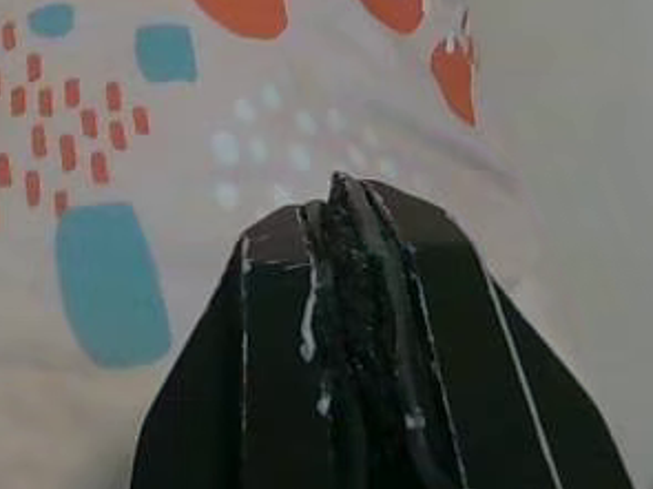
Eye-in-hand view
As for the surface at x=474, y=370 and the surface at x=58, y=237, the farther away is the surface at x=58, y=237.
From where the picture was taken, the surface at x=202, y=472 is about seven centimetres away.
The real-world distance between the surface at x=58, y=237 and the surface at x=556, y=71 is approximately nineteen centimetres.
